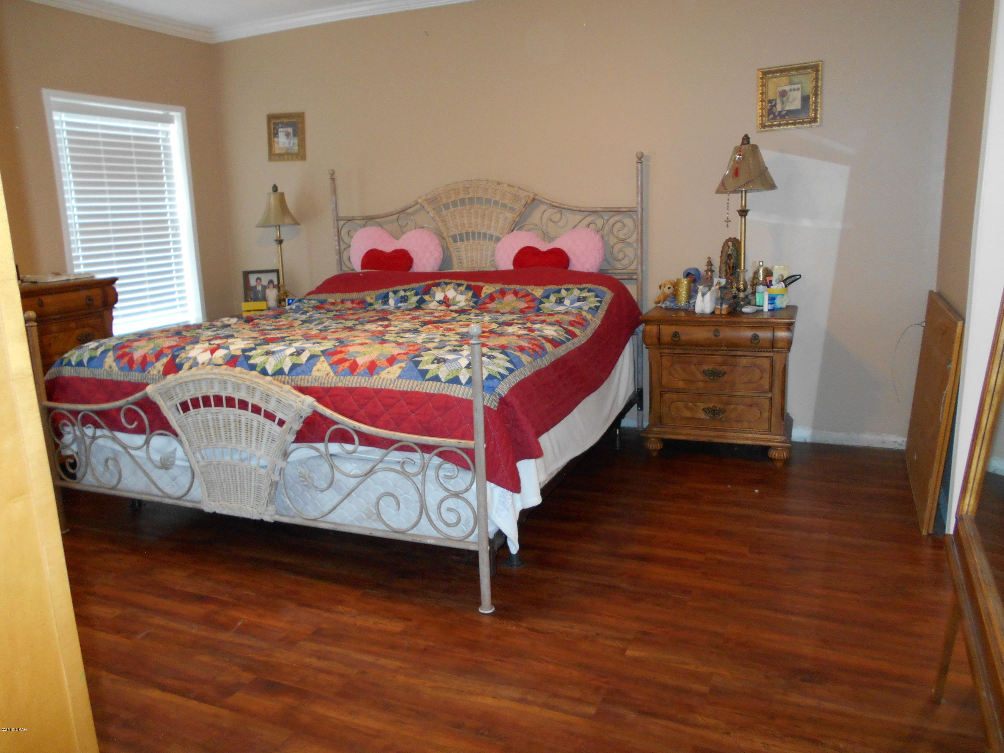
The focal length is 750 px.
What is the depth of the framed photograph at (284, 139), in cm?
485.8
